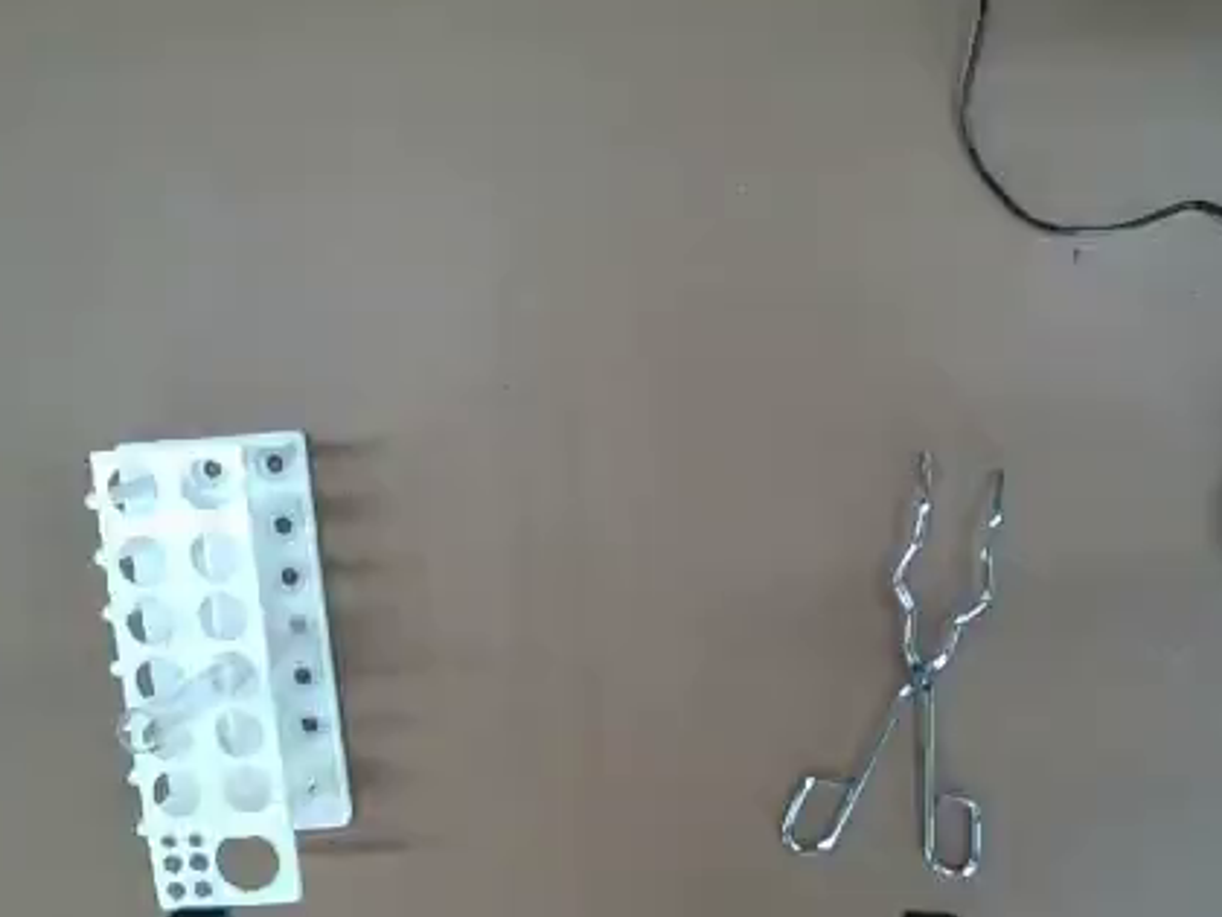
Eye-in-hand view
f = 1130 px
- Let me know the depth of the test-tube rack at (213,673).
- 522 millimeters
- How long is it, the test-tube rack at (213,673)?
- 222 millimeters
